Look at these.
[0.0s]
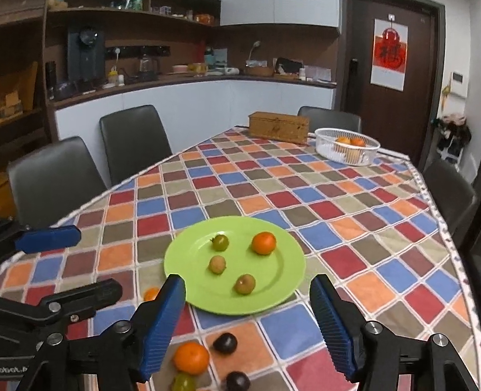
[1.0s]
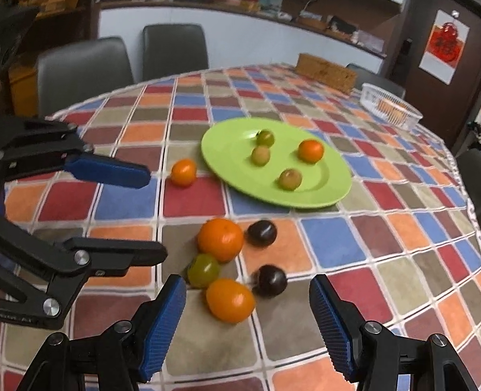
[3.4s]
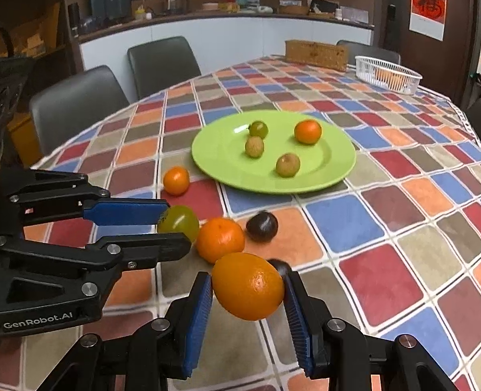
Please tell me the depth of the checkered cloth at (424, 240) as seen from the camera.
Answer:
around 20.8 centimeters
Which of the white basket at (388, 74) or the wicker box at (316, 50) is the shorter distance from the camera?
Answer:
the white basket
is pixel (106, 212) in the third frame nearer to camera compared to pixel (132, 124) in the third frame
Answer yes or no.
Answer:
yes
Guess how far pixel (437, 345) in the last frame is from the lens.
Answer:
around 12.5 centimeters
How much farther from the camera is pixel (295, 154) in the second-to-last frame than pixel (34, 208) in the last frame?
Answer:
26.9 centimeters
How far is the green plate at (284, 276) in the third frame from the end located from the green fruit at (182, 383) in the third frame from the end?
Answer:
around 21.0 centimeters
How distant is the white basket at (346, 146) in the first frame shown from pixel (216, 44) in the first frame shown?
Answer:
around 205.5 centimeters
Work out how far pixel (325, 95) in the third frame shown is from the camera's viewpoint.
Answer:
around 54.6 centimeters
